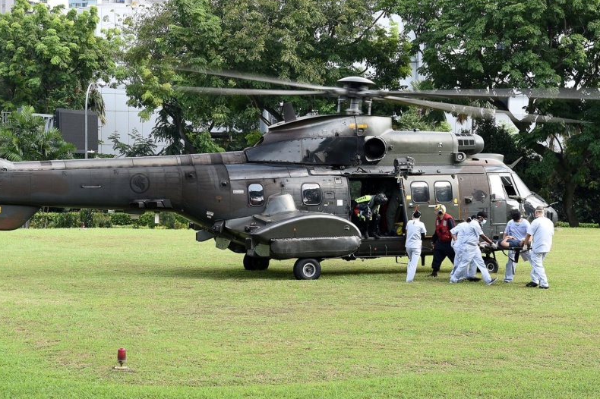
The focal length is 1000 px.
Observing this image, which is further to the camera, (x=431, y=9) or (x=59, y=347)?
(x=431, y=9)

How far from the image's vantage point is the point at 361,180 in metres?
22.8

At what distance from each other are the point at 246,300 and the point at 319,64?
119 ft

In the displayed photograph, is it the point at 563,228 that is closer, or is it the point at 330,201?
the point at 330,201

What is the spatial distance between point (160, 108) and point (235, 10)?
23.7 metres

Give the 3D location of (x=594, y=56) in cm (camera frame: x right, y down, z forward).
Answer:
(1392, -677, 4740)

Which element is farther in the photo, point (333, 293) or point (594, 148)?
point (594, 148)

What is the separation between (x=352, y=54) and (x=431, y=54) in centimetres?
666

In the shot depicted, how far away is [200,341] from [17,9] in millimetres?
62141

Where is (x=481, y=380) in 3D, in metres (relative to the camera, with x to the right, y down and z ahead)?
(1.92, 1.92, 10.56)

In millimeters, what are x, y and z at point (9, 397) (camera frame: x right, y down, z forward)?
(-2762, 1881, 9411)

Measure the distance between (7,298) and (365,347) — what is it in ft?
25.1

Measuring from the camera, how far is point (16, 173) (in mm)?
20699

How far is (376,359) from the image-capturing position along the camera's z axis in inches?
468

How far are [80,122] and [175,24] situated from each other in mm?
12311

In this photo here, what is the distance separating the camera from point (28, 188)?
20667 millimetres

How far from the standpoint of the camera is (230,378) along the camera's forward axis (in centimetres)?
1068

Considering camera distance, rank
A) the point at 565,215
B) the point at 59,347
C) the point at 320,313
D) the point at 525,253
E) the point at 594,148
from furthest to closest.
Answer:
the point at 565,215, the point at 594,148, the point at 525,253, the point at 320,313, the point at 59,347

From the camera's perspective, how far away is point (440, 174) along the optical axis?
74.9 feet

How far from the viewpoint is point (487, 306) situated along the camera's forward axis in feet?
56.1

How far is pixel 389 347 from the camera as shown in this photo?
41.8ft

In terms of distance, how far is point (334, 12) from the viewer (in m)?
52.4

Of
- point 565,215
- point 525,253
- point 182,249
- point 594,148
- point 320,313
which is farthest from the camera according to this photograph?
point 565,215
